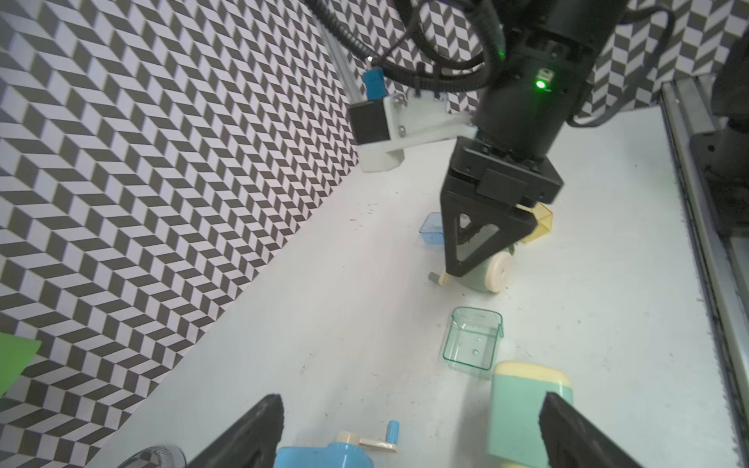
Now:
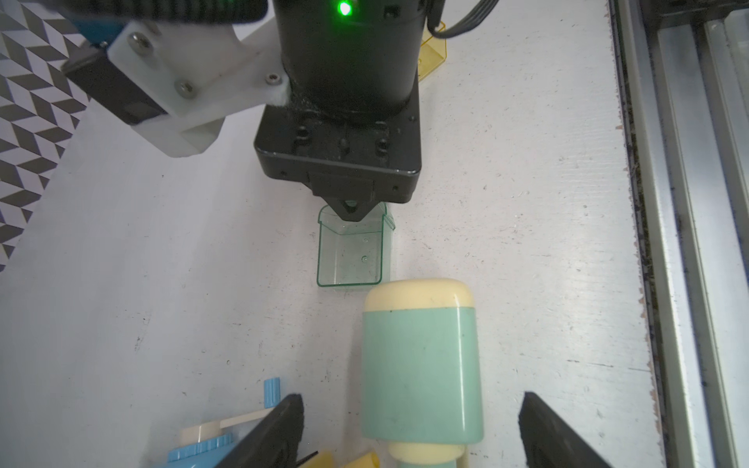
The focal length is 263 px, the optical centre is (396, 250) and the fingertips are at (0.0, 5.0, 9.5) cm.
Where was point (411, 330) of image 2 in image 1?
[527, 391]
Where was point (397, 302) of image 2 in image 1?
[518, 372]
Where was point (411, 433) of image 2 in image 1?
[525, 459]
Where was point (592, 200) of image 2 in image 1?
[678, 351]
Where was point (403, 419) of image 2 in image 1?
[521, 449]
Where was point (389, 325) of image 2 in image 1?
[512, 385]
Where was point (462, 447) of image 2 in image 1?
out of view
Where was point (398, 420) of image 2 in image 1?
[518, 448]
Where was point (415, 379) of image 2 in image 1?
[526, 426]
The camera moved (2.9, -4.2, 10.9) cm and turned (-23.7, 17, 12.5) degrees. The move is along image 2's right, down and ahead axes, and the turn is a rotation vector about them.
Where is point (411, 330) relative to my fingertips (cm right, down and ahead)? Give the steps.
In image 1: (527, 391)
Lens distortion: small
With the camera's turn undone = (527, 391) rotated by (23.7, -17, -12.5) degrees = (443, 247)
Parallax in y = 247 − 330 = -83 px
Pixels from centre = 247 − 250 = -3 px
Depth = (focal length × move down − pixels from centre × move ahead) / parallax = (263 × (-4.2) − (-3) × 10.9) / (-83) = (-1104.6 − (-32.7)) / (-83) = -1071.9 / (-83) = 12.9 cm
Right of the camera ≈ 0.7 cm
Down from the camera ≈ 3.7 cm
From the fingertips = (right, down, depth) − fingertips = (0.7, 3.7, 12.9) − (0.0, 5.0, 9.5) = (0.7, -1.3, 3.4) cm
Would closing now pinch that exact spot? no
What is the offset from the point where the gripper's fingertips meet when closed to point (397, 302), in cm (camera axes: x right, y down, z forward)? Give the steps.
In image 1: (518, 372)
Lens distortion: small, but non-square pixels can throw off triangulation
Estimated depth ≈ 13.1 cm
Right of the camera ≈ 0.0 cm
Down from the camera ≈ 2.4 cm
From the fingertips = (right, down, depth) − fingertips = (0.0, 2.4, 13.1) − (0.0, 5.0, 9.5) = (0.0, -2.6, 3.6) cm
Would closing now pinch that exact spot? no
